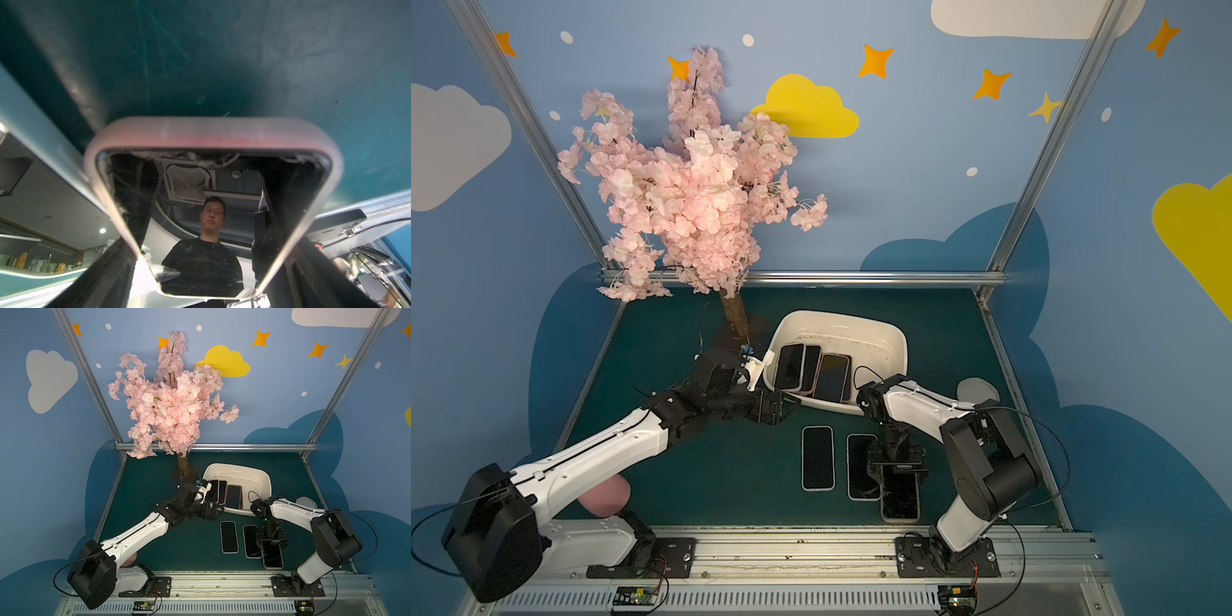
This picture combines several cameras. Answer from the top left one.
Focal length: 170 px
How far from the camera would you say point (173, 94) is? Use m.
0.056m.

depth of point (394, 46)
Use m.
0.061m.

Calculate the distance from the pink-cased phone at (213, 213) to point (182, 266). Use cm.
4.5cm.

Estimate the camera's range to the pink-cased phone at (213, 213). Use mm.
93mm.

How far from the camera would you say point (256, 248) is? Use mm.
93mm.

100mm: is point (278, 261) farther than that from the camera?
No.

